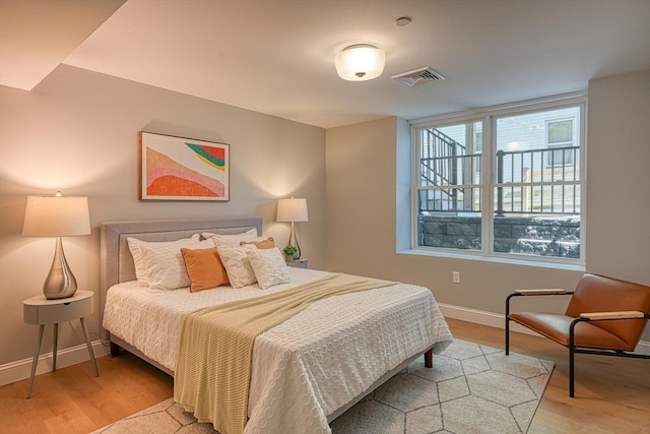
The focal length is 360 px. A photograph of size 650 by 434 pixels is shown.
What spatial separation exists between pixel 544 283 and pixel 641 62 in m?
2.06

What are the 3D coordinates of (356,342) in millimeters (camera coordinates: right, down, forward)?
(185, 722, 2078)

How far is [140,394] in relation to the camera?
8.20 ft

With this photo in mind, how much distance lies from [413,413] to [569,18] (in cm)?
260

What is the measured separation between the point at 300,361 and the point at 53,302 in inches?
77.1

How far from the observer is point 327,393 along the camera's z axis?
6.02ft

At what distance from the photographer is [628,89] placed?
3.06 metres

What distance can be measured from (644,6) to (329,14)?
1776 mm

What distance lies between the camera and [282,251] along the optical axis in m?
4.55

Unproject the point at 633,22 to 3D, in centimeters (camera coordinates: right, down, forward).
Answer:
(190, -119, 221)

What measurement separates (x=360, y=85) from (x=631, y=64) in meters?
2.17

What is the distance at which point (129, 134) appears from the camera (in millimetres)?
3234

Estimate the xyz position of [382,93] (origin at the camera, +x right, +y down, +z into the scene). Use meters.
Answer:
(0.58, -1.25, 3.61)

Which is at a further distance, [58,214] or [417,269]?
[417,269]

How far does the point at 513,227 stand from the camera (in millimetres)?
4117

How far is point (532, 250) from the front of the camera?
400cm

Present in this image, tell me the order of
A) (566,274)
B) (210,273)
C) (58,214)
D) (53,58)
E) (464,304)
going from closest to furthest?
(53,58) → (58,214) → (210,273) → (566,274) → (464,304)

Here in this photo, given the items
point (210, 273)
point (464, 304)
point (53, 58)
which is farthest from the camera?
point (464, 304)

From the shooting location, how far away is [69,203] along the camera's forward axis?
258 centimetres

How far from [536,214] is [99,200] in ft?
14.3

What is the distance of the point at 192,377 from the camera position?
6.79 ft

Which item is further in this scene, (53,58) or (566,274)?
(566,274)

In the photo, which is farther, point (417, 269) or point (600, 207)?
point (417, 269)
